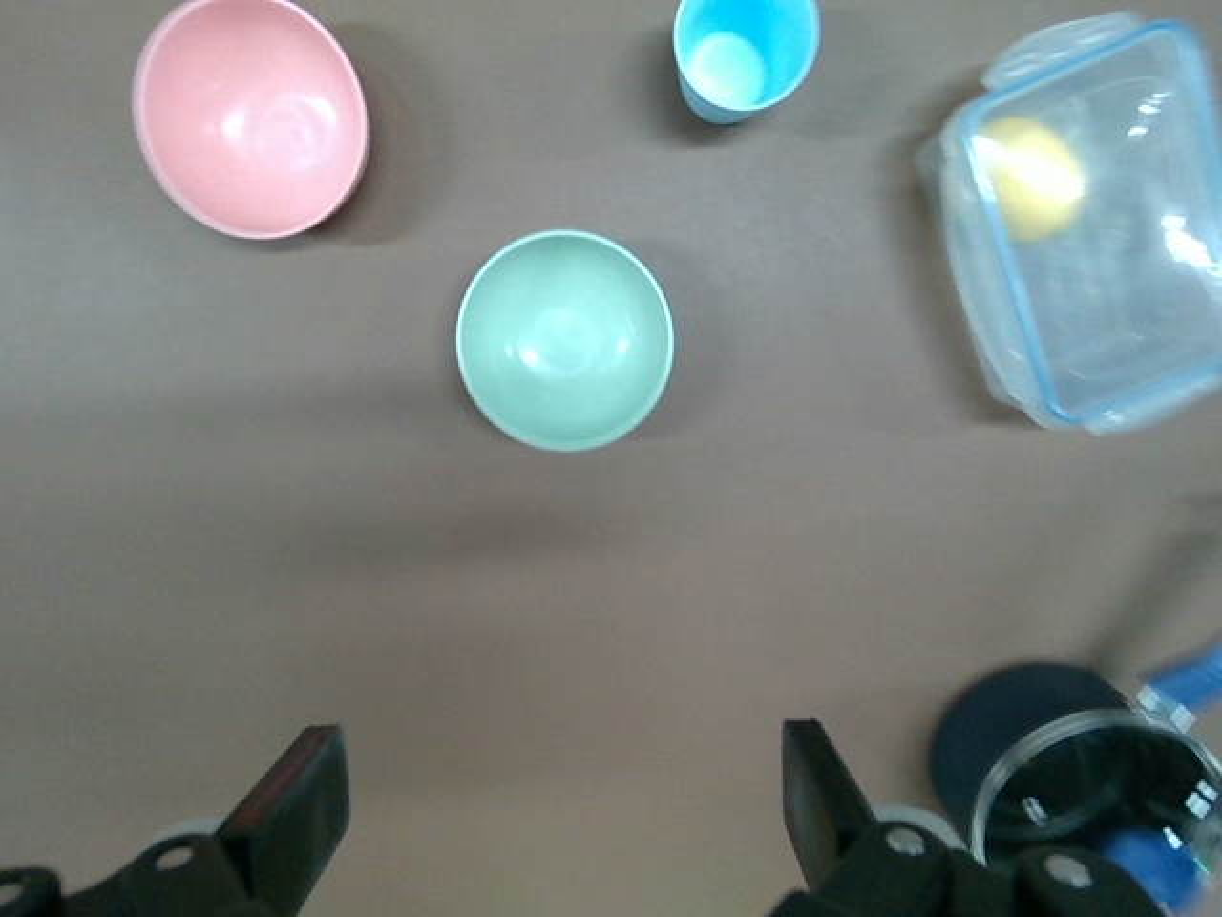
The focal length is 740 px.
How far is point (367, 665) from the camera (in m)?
0.561
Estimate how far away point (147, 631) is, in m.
0.557
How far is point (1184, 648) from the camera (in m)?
0.553
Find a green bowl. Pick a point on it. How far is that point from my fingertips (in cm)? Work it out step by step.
Where the fingertips would meet: pixel (567, 730), depth ~ 16.4 cm
Green bowl: pixel (566, 333), depth ~ 50.2 cm
Forward = object depth - fingertip depth = 50.2 - 16.4 = 33.8 cm
Right of the fingertips ~ -2.3 cm
Down from the fingertips ~ -14.7 cm
Straight-line distance = sqrt(forward**2 + right**2 + down**2) = sqrt(33.8**2 + (-2.3)**2 + (-14.7)**2) = 36.9 cm
